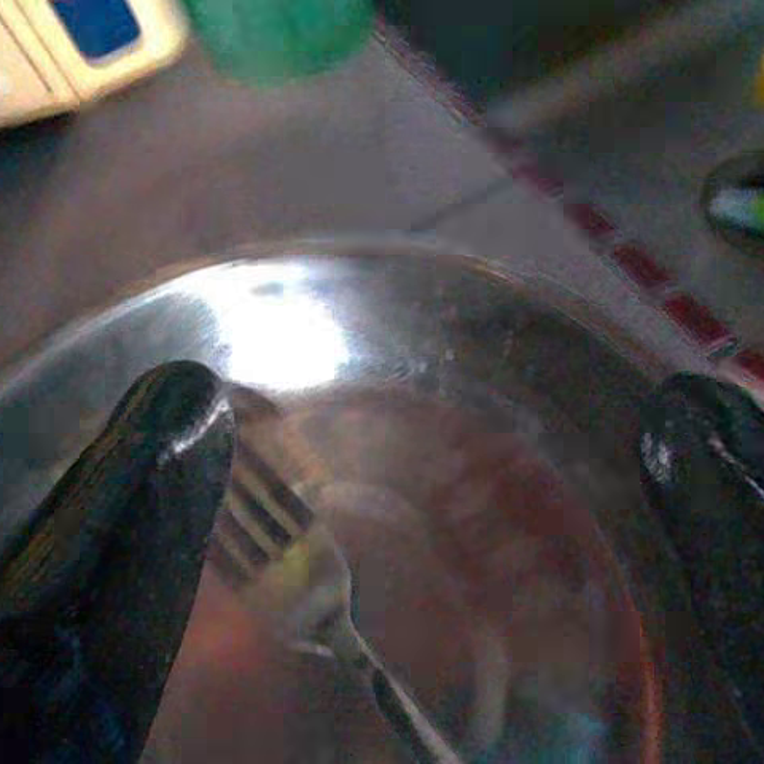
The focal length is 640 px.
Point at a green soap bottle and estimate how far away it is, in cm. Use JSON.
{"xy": [260, 40], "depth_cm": 21.1}
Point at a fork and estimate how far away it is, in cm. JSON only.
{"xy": [274, 553], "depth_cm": 14.3}
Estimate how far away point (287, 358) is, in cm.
15.2
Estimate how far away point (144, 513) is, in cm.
7.0
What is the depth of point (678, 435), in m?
0.087
